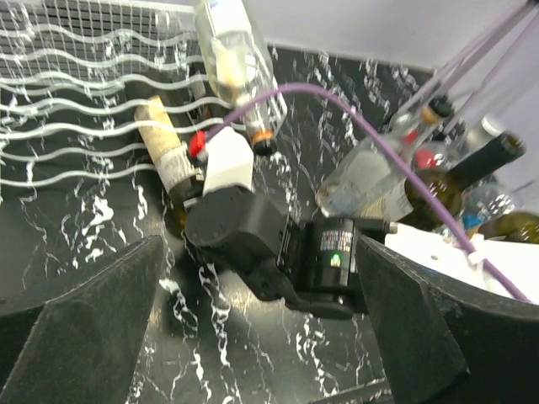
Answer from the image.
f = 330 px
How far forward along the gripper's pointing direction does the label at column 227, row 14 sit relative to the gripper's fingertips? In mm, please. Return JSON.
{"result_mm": 387}
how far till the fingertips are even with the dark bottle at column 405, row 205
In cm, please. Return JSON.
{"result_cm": 17.7}
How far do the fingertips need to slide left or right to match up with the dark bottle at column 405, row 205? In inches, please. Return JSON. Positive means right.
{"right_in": 6.9}
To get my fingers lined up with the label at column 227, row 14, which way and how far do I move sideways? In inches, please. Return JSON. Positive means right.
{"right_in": -1.8}
